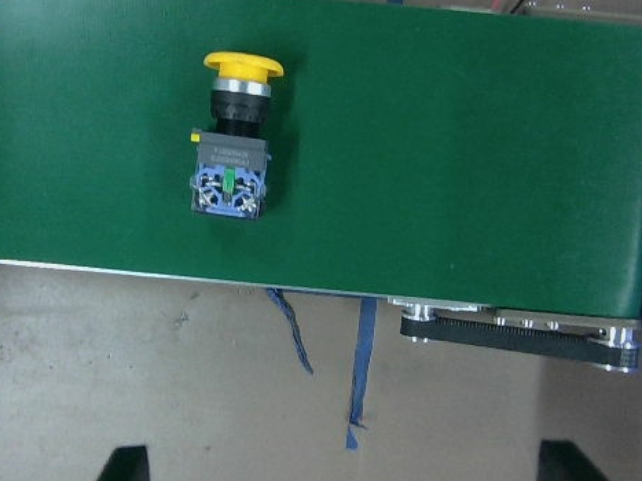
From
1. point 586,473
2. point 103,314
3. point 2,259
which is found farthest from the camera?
point 103,314

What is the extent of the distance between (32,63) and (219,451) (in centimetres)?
25.9

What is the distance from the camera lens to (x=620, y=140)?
13.47 inches

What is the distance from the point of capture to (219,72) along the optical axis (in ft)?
1.018

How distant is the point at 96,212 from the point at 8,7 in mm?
117

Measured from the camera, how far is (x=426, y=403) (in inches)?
16.37

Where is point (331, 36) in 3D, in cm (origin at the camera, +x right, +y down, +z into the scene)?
(0.6, -10.7, 33.3)

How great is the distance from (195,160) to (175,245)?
4.6 centimetres

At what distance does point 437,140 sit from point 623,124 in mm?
98

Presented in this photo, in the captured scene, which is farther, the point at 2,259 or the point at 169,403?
the point at 169,403

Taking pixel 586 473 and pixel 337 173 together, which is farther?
pixel 337 173

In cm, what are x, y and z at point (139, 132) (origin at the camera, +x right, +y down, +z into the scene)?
(-9.6, -5.7, 33.3)

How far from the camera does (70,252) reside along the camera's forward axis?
1.094 ft

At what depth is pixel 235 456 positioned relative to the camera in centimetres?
41.3

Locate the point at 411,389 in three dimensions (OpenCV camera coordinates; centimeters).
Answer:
(5.8, 9.6, 41.5)

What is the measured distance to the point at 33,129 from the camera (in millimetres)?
331

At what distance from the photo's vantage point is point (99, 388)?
16.03 inches

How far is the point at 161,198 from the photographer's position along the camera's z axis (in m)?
0.335

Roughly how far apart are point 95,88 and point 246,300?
0.519ft

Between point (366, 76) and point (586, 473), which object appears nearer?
point (586, 473)

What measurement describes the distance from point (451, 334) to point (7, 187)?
0.254m

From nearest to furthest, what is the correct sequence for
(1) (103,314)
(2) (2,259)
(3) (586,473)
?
(3) (586,473) → (2) (2,259) → (1) (103,314)

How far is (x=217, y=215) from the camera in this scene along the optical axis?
307mm
